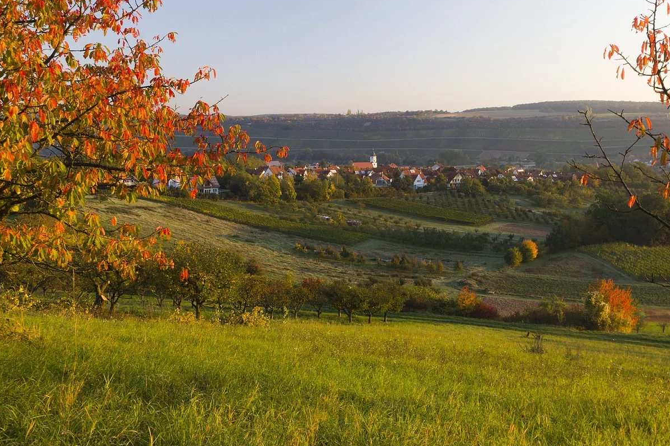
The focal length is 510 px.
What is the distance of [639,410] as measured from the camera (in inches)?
210

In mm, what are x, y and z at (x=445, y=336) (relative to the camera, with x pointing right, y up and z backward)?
(4994, -5129, -22490)

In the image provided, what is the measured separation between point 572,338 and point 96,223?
30.3 meters

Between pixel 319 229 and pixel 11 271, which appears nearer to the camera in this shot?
pixel 11 271

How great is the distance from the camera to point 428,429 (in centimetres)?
377

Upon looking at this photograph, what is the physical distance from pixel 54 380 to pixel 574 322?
4343cm

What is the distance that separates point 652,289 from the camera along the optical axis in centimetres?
5304

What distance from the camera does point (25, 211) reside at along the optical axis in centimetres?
647

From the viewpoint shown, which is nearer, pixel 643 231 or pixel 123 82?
pixel 123 82

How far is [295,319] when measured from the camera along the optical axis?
84.2 ft

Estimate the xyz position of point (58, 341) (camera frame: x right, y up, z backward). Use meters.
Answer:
(-3.63, -1.56, -6.86)

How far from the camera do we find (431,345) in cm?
1227

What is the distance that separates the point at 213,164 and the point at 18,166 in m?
1.90

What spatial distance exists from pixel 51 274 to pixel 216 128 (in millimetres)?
24493

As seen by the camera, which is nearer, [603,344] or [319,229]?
[603,344]

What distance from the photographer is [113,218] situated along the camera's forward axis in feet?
22.4

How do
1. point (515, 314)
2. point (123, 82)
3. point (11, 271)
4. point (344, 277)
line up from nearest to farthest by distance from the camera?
point (123, 82) → point (11, 271) → point (515, 314) → point (344, 277)

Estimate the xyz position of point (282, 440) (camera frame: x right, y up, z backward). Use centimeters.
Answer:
(-36, -149, -349)

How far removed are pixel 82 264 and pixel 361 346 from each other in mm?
13343

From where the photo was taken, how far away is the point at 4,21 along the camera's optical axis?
5625mm

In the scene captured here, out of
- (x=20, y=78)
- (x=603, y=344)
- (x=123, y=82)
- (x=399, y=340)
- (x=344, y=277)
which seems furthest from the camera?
(x=344, y=277)

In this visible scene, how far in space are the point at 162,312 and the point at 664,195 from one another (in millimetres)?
24388

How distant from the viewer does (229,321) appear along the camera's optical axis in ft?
55.8
